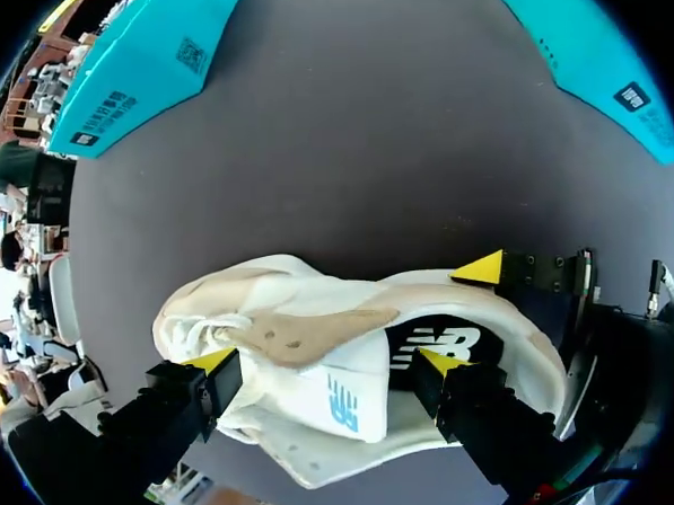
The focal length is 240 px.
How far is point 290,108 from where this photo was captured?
0.183 m

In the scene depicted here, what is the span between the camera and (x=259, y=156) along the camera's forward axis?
0.627 feet

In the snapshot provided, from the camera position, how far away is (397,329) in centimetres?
13.8

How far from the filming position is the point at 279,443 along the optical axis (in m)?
0.085

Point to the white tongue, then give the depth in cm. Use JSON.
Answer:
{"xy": [337, 396], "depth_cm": 8.2}

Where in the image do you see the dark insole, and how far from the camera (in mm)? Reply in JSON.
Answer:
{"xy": [444, 344], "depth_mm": 131}

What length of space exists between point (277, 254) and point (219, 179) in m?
0.095

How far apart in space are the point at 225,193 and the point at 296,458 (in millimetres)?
212

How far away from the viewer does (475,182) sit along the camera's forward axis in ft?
0.512

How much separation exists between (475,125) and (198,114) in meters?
0.282

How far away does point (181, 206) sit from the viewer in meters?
0.213

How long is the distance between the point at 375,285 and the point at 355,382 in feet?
0.154

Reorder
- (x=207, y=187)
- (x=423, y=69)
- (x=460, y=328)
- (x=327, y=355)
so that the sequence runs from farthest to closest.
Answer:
(x=207, y=187)
(x=423, y=69)
(x=460, y=328)
(x=327, y=355)

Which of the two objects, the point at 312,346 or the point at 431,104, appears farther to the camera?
the point at 431,104

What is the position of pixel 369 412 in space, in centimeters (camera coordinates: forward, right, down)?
(7.7, 1.3, 6.2)

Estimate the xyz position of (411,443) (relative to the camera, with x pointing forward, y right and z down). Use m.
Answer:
(0.087, 0.039, 0.096)

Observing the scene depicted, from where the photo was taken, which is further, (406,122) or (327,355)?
(406,122)

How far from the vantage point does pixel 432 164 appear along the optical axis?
6.40 inches

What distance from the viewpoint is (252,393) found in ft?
0.344
